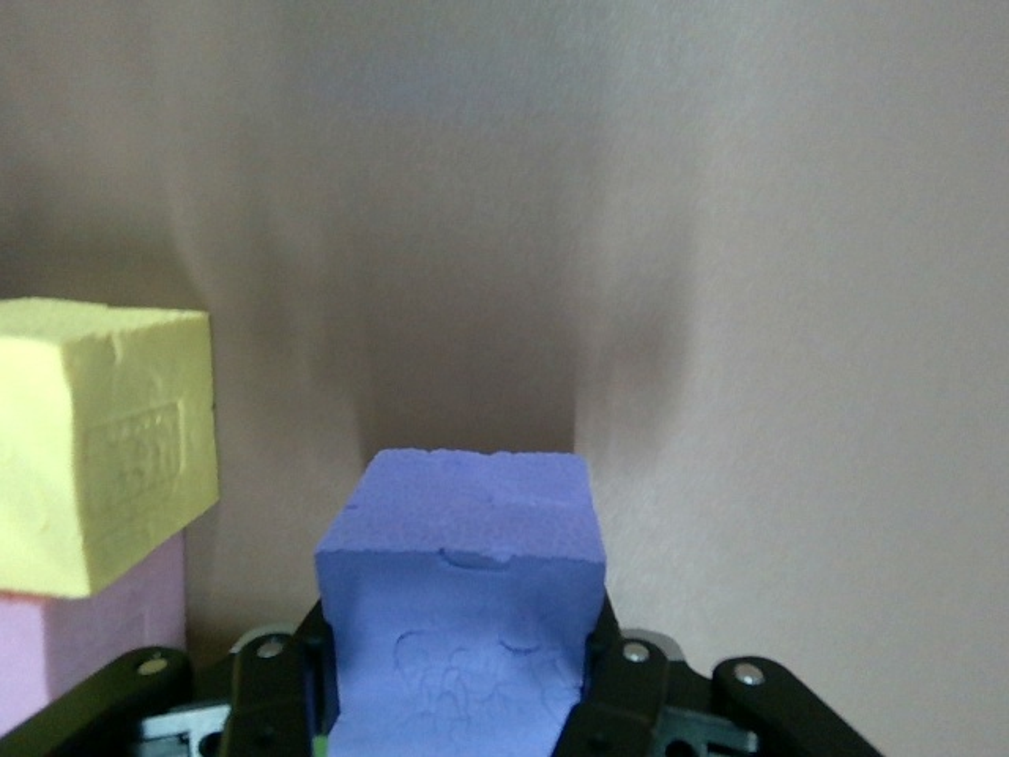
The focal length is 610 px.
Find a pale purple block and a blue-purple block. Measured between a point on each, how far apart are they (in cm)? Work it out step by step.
Pale purple block: pixel (54, 639), depth ≈ 15.1 cm
Blue-purple block: pixel (461, 563), depth ≈ 12.0 cm
Offset in the image plane ≈ 10.7 cm
Depth offset = 15.1 - 12.0 = 3.1 cm
Total distance = √(offset in the image plane² + depth offset²) = √(10.7² + 3.1²) = 11.1 cm
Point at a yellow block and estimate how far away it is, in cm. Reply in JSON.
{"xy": [106, 387], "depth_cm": 14.4}
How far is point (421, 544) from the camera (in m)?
0.121
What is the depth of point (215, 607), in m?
0.211
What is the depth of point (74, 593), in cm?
14.3
